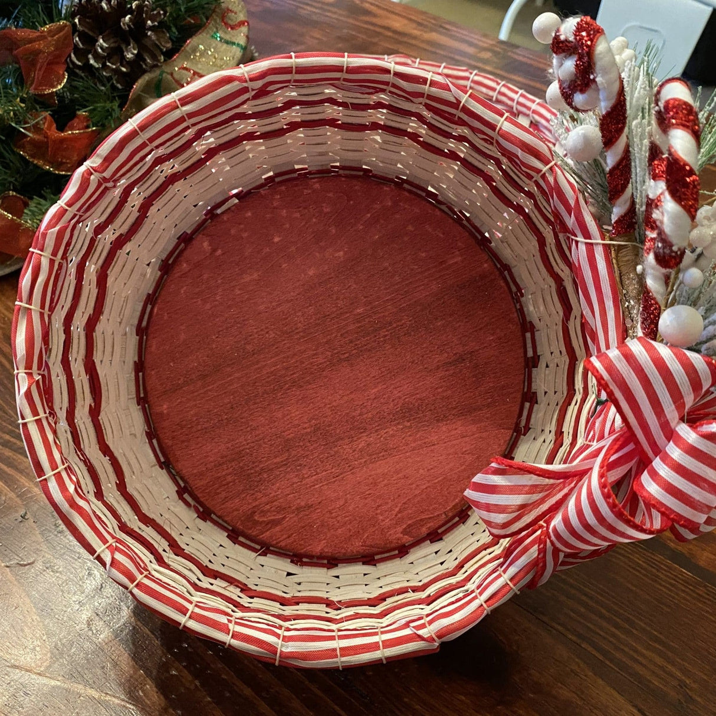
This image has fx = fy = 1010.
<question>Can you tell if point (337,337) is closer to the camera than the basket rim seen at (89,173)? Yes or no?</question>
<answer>No.</answer>
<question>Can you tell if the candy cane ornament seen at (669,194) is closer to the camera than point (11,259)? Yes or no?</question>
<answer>Yes.</answer>
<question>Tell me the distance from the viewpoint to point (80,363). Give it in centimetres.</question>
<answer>~61.5 centimetres.</answer>
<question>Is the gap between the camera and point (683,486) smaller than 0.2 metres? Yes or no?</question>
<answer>No.</answer>
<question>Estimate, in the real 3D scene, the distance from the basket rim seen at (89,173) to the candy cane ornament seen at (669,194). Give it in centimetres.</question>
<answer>~29.5 centimetres.</answer>
